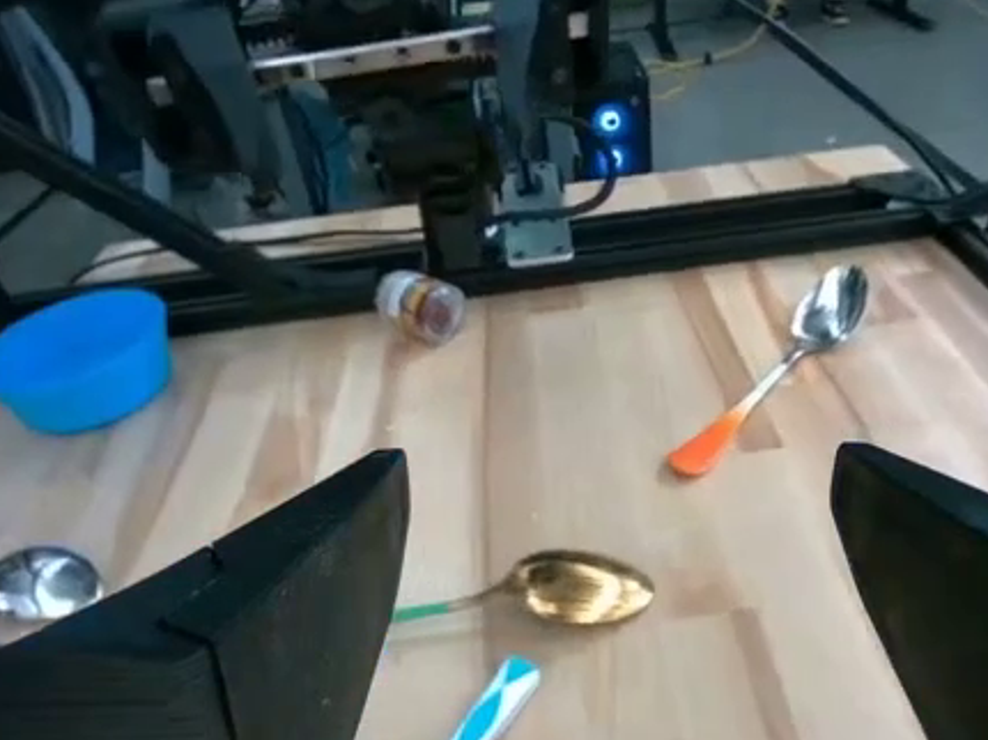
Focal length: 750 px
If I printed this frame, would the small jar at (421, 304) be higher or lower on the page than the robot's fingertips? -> In the frame, the small jar at (421, 304) appears higher than the robot's fingertips.
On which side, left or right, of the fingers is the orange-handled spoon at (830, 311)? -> Right, that's it.
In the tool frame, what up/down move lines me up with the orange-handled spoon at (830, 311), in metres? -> It's 0.080 m down in the gripper's frame.
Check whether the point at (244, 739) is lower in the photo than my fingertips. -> Yes.
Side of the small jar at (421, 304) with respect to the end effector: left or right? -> Looks like left.
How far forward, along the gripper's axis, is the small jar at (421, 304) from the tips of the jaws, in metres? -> I'd say 0.396 m.
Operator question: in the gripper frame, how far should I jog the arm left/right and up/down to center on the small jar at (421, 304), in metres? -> The gripper should go 0.112 m left and 0.086 m down.
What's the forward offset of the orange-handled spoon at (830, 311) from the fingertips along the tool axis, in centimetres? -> 35.8 cm or so.
